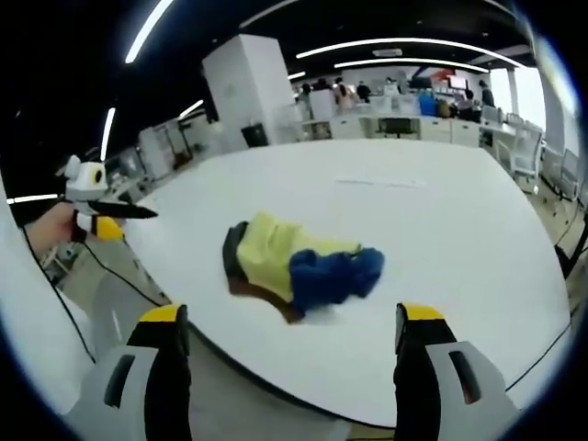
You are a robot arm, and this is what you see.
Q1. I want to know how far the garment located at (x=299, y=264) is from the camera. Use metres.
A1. Around 0.269 metres.

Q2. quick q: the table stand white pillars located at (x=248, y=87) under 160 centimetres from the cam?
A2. nope

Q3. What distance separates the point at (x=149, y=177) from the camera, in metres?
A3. The camera is 5.060 metres from the point at (x=149, y=177).

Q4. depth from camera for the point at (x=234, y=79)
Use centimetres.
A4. 248.7 centimetres.

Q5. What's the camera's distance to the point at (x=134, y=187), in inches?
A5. Depth: 171.5 inches.

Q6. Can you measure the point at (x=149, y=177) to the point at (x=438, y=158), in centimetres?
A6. Estimated: 698.5 centimetres.

